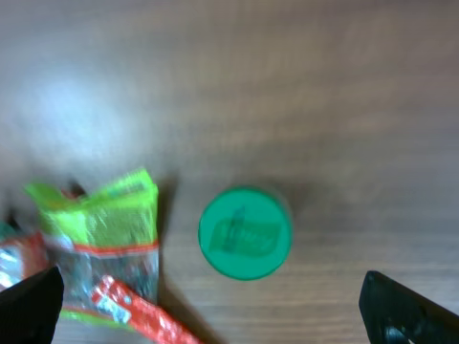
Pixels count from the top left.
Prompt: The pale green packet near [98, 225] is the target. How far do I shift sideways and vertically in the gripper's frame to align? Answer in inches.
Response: It's 4.2 in to the left and 3.8 in down.

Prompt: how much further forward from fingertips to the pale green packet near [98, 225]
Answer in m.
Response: Still 0.171 m.

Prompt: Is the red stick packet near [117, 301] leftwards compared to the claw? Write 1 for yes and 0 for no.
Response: 1

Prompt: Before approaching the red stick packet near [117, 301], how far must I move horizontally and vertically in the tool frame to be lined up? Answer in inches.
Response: Aligning the claw with the red stick packet near [117, 301] in the tool frame takes 3.6 in to the left and 6.5 in down.

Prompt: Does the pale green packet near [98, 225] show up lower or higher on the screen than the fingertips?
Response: In the picture, the pale green packet near [98, 225] appears higher than the fingertips.

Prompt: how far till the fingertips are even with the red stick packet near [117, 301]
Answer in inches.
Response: 5.7 in or so.

